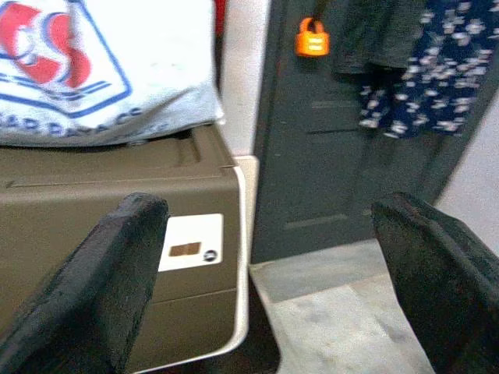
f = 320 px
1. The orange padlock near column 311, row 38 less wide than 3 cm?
No.
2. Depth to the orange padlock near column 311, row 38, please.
Looks like 67.6 cm.
